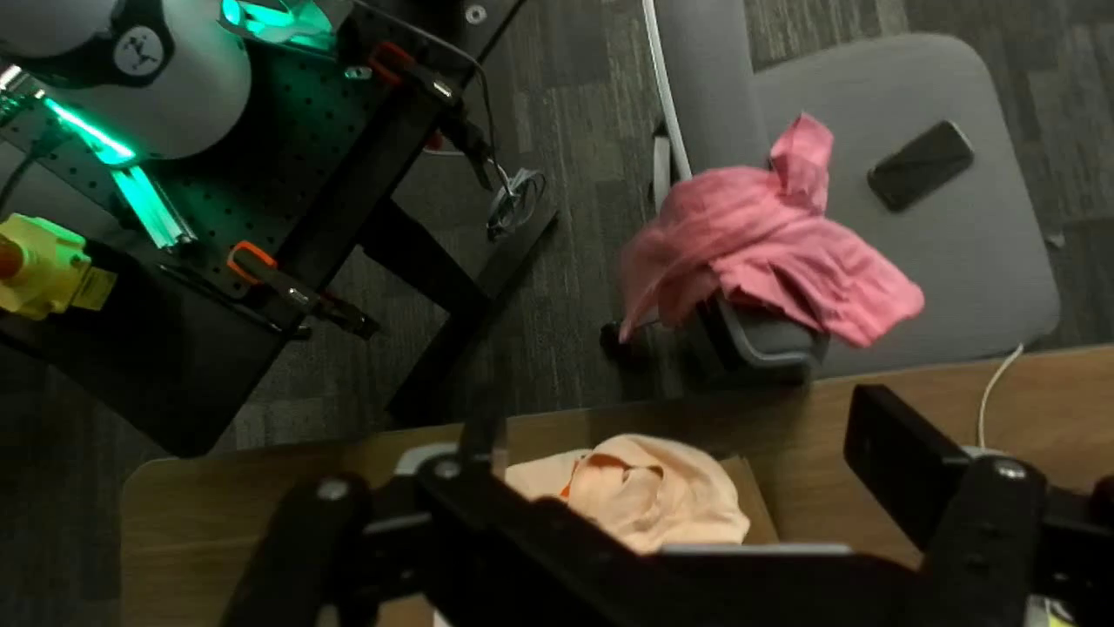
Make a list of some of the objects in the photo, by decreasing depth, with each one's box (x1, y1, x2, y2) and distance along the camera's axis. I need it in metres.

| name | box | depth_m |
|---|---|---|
| white cable | [423, 147, 547, 239] | 1.030 |
| black smartphone | [868, 121, 974, 212] | 0.974 |
| gray office chair | [644, 0, 1059, 377] | 0.960 |
| black orange clamp | [368, 42, 493, 192] | 0.600 |
| black metal table | [0, 0, 555, 456] | 0.592 |
| black orange clamp | [227, 241, 381, 340] | 0.569 |
| peach cloth | [506, 435, 750, 553] | 0.496 |
| pink cloth | [621, 114, 924, 347] | 0.449 |

